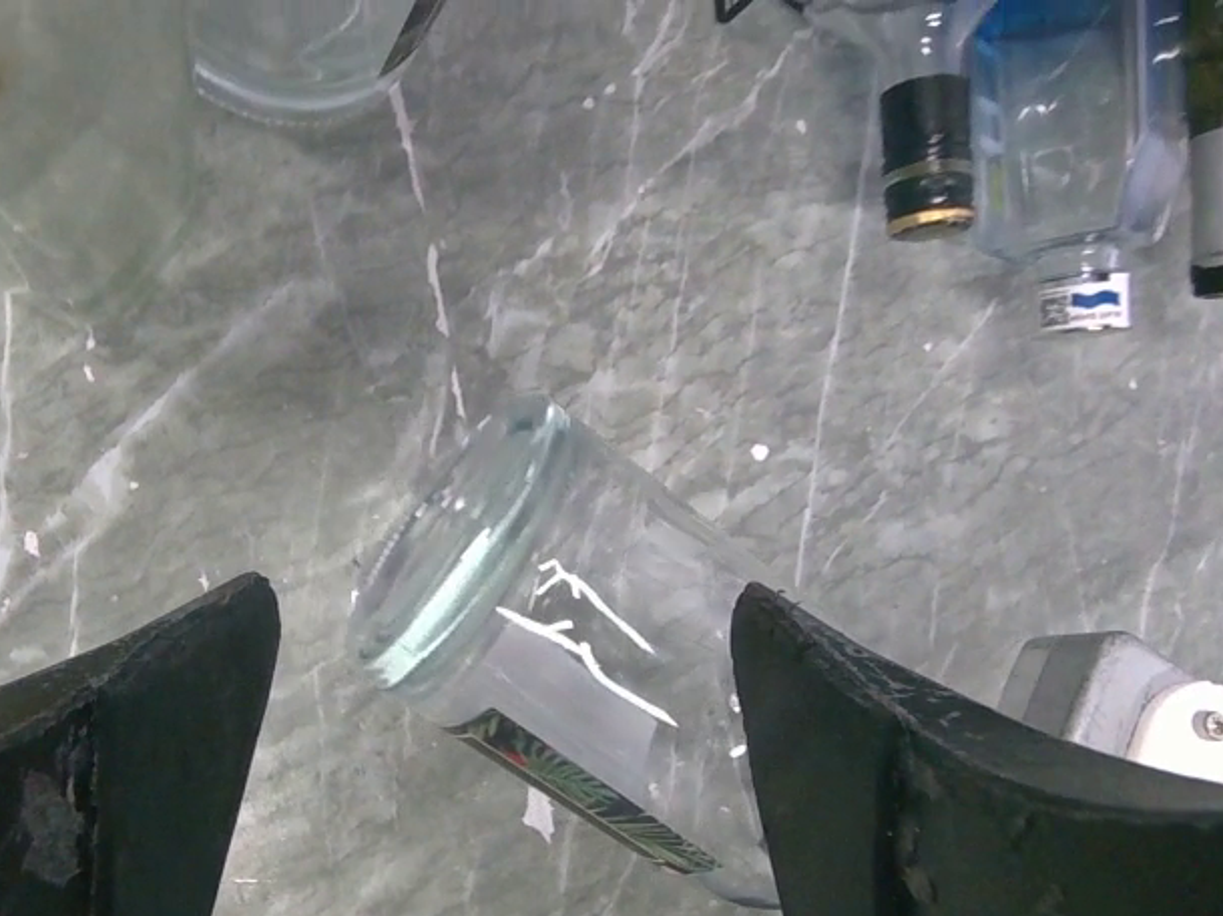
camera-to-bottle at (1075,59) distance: 315 millimetres
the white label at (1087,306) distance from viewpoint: 319 millimetres
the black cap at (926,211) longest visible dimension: 53 millimetres
